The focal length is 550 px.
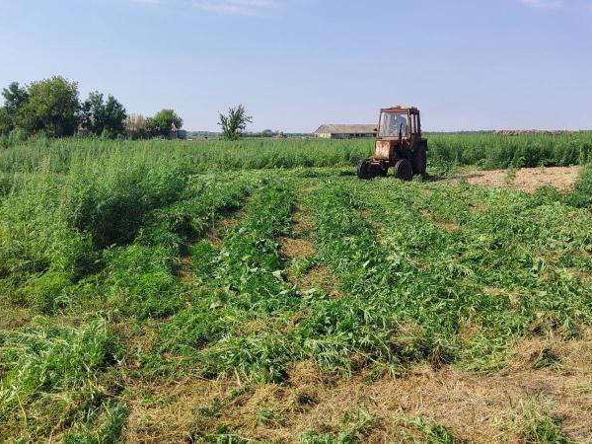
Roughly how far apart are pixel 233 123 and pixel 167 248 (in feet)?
128

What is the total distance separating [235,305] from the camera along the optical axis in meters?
6.00

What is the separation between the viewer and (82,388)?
430 centimetres

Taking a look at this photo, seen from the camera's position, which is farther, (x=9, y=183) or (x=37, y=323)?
(x=9, y=183)

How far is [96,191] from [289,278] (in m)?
4.04

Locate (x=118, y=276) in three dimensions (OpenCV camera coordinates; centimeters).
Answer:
(-232, 72, 715)

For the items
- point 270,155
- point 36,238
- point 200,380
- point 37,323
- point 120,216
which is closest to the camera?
point 200,380

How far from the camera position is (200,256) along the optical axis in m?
8.25

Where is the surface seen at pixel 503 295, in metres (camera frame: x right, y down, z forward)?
(2.35, 0.83, 6.26)

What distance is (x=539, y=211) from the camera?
1174 centimetres

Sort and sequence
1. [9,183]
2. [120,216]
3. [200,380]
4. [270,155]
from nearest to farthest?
[200,380] < [120,216] < [9,183] < [270,155]

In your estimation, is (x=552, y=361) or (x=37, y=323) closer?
(x=552, y=361)

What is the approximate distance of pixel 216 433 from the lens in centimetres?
386

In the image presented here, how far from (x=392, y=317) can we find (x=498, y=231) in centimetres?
447

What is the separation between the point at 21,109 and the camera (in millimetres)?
45753

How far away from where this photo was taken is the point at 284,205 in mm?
11420

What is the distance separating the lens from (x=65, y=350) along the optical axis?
4788 mm

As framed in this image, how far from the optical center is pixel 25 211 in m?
8.60

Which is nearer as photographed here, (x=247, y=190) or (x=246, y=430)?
(x=246, y=430)

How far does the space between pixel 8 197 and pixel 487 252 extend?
28.1ft

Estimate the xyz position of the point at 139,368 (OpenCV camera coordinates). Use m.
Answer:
(-1.38, 1.29, 4.80)

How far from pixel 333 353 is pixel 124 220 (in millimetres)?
5889

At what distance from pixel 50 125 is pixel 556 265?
150 ft
